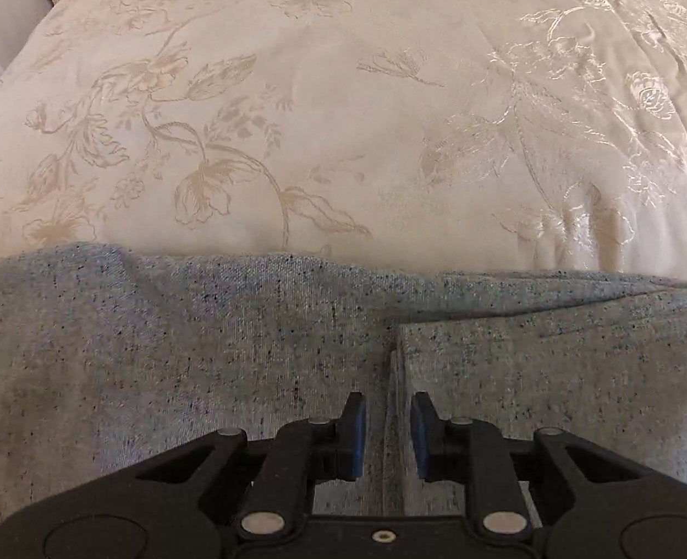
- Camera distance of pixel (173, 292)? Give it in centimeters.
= 19.4
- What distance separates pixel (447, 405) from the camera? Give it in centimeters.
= 16.1
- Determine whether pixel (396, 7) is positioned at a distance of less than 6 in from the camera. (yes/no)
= No.
